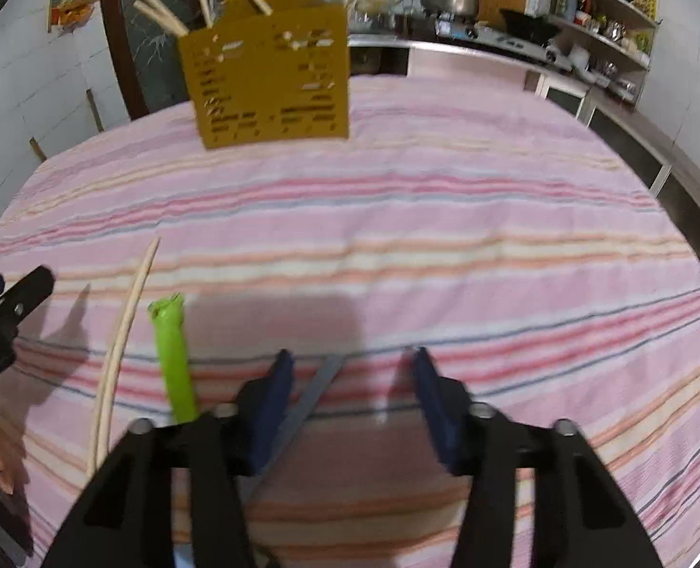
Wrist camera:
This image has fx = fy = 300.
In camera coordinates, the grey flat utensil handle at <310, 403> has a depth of 12 centimeters.
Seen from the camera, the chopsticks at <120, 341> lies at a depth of 13 centimeters.
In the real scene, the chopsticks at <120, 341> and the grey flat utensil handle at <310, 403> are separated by 12 centimeters, point to point.
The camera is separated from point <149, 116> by 34 centimeters.
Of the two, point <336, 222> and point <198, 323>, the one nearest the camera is point <198, 323>.
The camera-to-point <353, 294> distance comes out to 15 centimeters.
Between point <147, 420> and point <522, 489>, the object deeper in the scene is point <522, 489>.
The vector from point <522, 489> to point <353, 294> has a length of 13 centimeters.
